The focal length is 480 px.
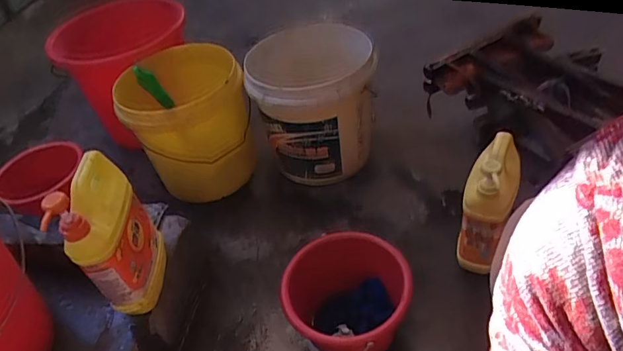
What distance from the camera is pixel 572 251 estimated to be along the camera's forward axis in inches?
9.24

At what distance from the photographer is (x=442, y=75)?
1016 millimetres

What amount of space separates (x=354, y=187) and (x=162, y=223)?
0.405m

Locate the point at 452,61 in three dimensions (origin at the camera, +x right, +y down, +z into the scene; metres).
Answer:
(0.302, -0.244, 1.024)

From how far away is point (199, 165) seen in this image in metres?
1.055

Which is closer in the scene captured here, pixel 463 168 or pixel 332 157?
pixel 332 157

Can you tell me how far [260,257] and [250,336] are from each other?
0.169 m

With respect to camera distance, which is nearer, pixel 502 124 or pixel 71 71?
pixel 502 124

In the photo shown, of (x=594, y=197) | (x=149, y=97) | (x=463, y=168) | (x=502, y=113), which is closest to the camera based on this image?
(x=594, y=197)

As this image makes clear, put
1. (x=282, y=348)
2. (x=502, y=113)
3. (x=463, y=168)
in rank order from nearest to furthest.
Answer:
(x=282, y=348) < (x=502, y=113) < (x=463, y=168)

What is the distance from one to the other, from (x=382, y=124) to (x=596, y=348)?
100.2 centimetres

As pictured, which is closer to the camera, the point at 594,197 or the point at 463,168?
the point at 594,197

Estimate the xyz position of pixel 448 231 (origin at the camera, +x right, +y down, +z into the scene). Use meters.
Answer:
(0.269, 0.110, 0.946)

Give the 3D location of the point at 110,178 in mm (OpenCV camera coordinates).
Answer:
(-293, 4, 699)

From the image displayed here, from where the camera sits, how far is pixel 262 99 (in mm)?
1007

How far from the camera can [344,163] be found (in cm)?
106.3

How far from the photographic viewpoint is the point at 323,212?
42.52 inches

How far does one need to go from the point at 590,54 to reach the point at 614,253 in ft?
3.393

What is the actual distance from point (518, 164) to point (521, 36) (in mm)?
445

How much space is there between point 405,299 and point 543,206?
47.0 cm

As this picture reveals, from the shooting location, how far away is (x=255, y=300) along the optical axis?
0.895 metres

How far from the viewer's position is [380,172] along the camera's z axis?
40.96 inches

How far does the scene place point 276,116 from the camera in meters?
1.008
